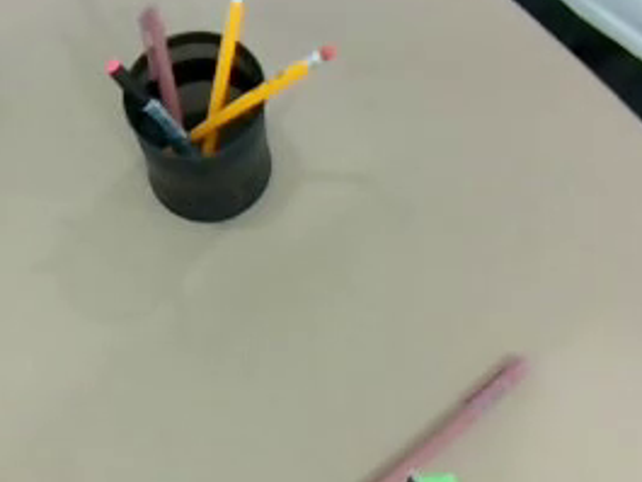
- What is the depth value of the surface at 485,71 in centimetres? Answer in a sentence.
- From the look of it, the surface at 485,71 is 61 cm from the camera.
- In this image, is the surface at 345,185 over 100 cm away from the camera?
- no
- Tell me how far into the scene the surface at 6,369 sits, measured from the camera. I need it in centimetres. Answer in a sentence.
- From where the picture was taken, the surface at 6,369 is about 53 cm away.
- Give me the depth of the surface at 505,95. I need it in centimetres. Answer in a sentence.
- The surface at 505,95 lies at roughly 60 cm from the camera.
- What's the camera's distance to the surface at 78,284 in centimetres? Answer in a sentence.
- The z-distance from the camera to the surface at 78,284 is 55 cm.
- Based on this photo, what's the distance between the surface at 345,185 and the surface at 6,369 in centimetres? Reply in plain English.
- Straight-line distance, the surface at 345,185 to the surface at 6,369: 25 cm.
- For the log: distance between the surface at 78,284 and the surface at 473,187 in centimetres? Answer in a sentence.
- The distance from the surface at 78,284 to the surface at 473,187 is 27 cm.
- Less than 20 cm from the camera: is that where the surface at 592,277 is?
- no
